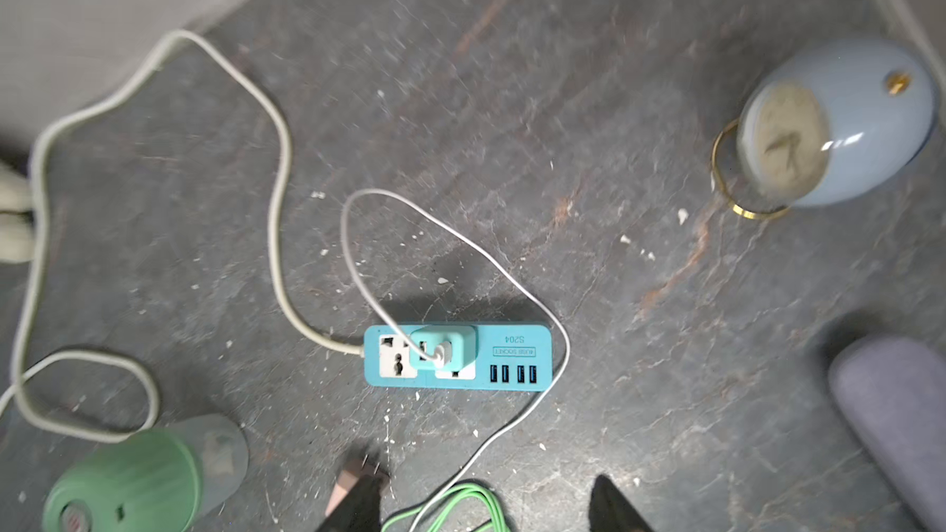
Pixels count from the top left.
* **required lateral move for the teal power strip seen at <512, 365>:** right
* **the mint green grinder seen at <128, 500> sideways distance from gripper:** 260 mm to the left
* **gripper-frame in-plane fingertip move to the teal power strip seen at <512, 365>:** 17 mm to the right / 88 mm down
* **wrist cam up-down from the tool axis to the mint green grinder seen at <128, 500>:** 153 mm down
